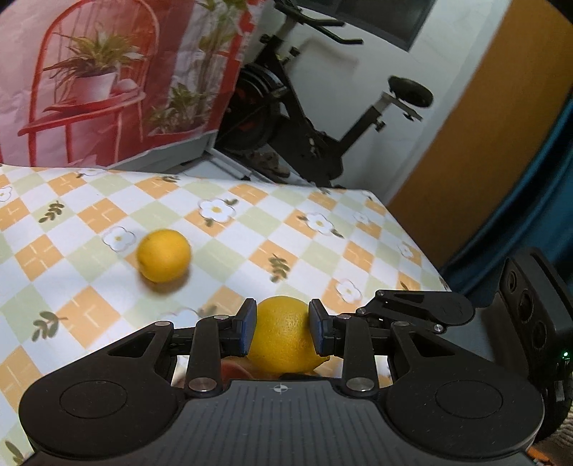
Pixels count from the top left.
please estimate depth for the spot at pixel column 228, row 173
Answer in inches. roughly 53.4 in
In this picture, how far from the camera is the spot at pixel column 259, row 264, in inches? roughly 14.0 in
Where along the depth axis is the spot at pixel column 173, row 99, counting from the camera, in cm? roughly 86.3 cm
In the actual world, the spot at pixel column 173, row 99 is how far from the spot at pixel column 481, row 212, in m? roughly 1.188 m
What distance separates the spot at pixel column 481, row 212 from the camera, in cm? roughly 72.0 cm
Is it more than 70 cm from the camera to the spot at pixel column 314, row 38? yes
